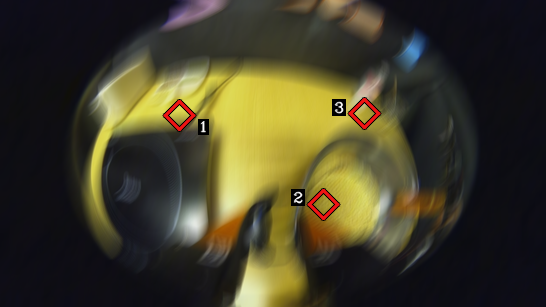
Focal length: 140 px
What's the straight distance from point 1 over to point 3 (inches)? 20.8
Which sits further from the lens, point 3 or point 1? point 3
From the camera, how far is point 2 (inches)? 7.4
